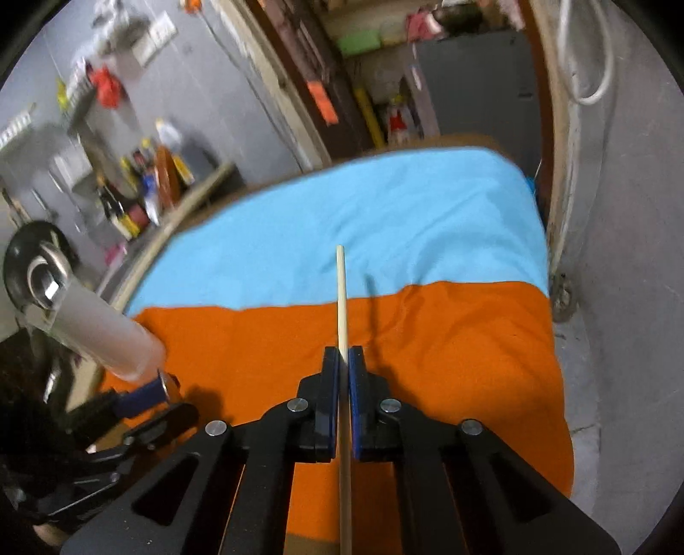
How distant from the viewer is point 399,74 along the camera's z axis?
1269 millimetres

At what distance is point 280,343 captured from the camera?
0.181 metres

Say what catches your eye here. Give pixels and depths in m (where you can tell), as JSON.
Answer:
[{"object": "holder", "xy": [97, 332]}, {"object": "pale wooden chopstick", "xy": [341, 290], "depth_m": 0.147}]

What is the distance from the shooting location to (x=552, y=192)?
582 mm

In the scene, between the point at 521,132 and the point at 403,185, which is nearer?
the point at 403,185

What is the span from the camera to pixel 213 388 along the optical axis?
0.174 meters

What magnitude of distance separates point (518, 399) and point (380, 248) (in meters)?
0.139

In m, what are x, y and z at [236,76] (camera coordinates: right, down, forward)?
(-0.262, -0.532, 0.472)

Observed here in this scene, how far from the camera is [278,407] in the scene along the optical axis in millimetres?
80

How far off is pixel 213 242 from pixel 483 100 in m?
0.994

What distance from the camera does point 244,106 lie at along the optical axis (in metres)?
0.543

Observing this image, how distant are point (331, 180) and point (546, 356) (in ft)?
0.787

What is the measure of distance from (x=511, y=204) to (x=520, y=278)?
2.77 inches

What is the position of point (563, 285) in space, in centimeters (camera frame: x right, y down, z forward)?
(83.7, 0.0, 71.8)

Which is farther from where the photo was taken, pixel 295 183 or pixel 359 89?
pixel 359 89

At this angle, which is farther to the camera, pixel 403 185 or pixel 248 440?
pixel 403 185

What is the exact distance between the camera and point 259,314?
0.209 metres

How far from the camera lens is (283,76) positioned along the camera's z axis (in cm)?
50.2
